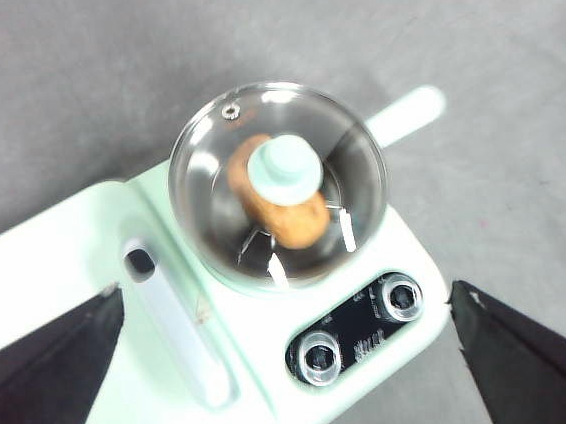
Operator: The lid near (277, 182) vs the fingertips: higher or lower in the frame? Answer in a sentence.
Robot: The lid near (277, 182) is higher in the frame.
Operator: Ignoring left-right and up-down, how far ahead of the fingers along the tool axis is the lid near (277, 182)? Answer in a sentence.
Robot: Along the tool axis, the lid near (277, 182) sits beyond the tool tip by 6.6 inches.
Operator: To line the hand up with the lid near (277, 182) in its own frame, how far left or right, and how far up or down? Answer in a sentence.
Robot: Aligning the claw with the lid near (277, 182) in the gripper frame takes 0.3 inches to the left and 1.0 inches down.
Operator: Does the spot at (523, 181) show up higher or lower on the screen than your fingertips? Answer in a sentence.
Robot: The spot at (523, 181) is higher in the shot.
